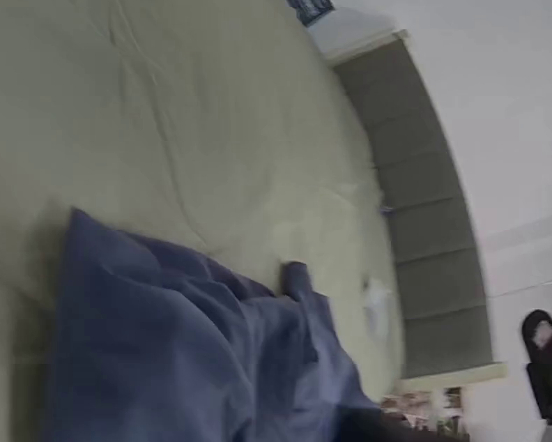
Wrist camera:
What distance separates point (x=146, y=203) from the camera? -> 22.2 cm
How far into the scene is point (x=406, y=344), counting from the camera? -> 108.2 cm
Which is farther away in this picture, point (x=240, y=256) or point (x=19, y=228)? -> point (x=240, y=256)
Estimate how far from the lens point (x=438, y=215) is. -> 115.5 cm
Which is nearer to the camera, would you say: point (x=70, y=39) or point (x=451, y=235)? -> point (x=70, y=39)
